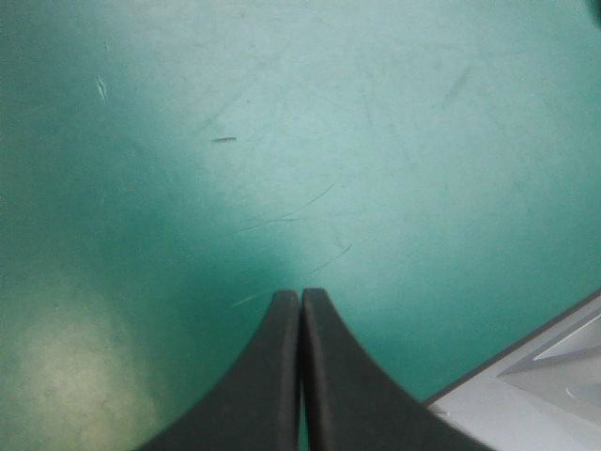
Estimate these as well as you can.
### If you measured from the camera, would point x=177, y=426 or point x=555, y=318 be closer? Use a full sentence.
Of the two, point x=177, y=426 and point x=555, y=318, the one nearest the camera is point x=177, y=426.

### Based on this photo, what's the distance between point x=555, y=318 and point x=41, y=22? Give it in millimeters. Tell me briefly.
Straight-line distance, point x=555, y=318 to point x=41, y=22: 237 millimeters.

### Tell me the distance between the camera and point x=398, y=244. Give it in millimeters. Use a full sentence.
The photo places point x=398, y=244 at a depth of 189 millimeters.

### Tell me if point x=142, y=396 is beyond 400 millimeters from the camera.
No

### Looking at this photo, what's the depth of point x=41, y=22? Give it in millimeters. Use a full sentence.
Point x=41, y=22 is at a depth of 187 millimeters.

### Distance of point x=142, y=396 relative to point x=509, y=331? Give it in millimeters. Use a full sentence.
As the crow flies, point x=509, y=331 to point x=142, y=396 is 145 millimeters.

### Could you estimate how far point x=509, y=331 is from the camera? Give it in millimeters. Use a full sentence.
From the viewpoint of this photo, point x=509, y=331 is 188 millimeters away.

